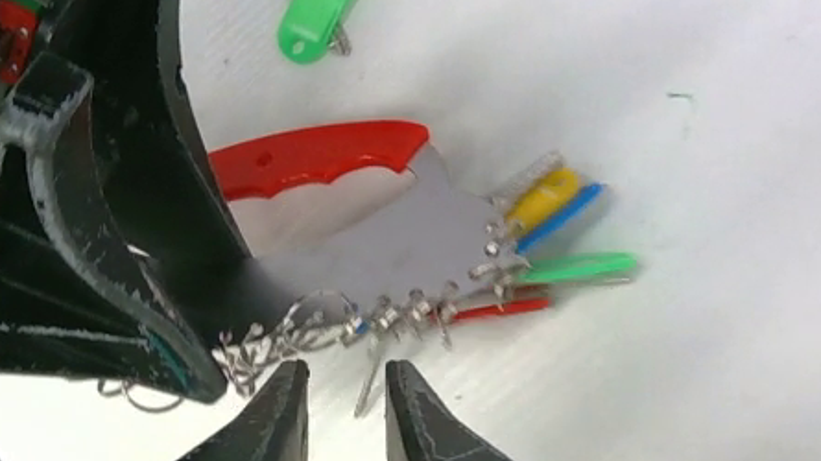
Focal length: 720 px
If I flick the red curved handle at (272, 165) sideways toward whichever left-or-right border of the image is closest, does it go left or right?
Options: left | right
left
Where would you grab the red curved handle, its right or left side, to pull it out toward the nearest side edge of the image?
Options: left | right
left
